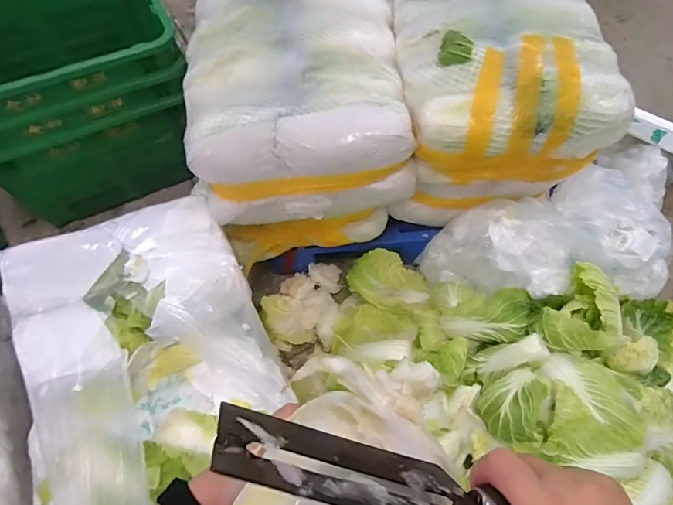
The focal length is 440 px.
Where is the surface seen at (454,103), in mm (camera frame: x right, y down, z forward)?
(269, -329, 983)

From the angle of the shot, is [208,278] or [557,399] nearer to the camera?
[557,399]

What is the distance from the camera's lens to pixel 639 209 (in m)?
1.149

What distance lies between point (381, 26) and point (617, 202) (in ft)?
2.510

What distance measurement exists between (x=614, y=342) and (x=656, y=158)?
80.8 cm

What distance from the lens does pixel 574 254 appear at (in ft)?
3.395

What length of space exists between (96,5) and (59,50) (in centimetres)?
19.6

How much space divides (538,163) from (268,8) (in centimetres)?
73.3

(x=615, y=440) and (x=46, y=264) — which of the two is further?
(x=46, y=264)

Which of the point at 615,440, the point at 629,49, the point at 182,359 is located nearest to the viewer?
the point at 615,440

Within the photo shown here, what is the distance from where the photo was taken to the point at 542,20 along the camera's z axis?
3.424ft

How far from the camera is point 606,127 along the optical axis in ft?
3.052

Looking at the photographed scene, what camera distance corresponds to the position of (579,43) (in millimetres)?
979

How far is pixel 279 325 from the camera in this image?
140.3 cm

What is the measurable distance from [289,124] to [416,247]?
595 millimetres

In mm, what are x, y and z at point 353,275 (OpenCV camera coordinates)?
(59, 73, 1325)

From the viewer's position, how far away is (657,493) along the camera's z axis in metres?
0.819

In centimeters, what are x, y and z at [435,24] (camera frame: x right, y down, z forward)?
(25.0, -55.5, 110.4)

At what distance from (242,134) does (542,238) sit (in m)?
0.737

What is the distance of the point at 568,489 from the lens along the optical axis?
0.691 ft

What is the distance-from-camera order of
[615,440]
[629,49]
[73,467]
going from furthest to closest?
1. [629,49]
2. [73,467]
3. [615,440]

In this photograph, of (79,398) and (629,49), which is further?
(629,49)

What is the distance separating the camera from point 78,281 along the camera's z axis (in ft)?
3.505
